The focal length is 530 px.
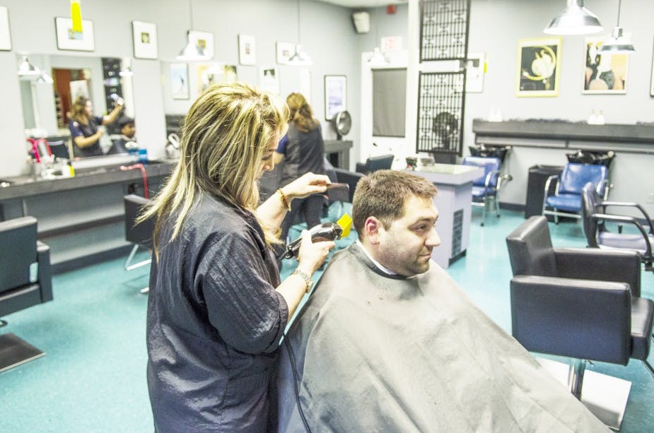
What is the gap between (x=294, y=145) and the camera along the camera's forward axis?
3.85 meters

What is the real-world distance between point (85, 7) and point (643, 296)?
4.66 metres

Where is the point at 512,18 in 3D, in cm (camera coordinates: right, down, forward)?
(212, -227, 605)

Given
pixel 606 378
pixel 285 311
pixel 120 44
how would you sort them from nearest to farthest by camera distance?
pixel 285 311
pixel 606 378
pixel 120 44

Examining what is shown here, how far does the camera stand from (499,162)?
6.10m

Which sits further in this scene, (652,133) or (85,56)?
(652,133)

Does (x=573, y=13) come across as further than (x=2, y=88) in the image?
No

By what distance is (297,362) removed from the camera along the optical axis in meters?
1.27

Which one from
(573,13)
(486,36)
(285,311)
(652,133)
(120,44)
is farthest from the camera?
(486,36)

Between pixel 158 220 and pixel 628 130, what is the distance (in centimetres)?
550

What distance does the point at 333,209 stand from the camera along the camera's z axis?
5404mm

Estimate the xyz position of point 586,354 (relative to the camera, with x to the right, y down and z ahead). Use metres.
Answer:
(1.03, 0.55, 2.12)

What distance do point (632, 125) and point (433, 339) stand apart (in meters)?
4.95

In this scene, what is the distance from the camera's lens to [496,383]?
1.47 metres

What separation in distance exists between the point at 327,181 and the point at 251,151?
0.49 metres

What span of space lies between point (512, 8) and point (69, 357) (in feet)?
18.7

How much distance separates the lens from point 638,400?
240cm

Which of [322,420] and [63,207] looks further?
[63,207]

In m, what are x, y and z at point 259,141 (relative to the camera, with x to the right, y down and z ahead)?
(-0.14, -0.16, 1.09)

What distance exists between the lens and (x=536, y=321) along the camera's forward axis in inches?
85.6

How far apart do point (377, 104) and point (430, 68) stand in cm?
293

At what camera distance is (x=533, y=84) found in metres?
6.03

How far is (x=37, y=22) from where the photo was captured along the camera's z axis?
154 inches
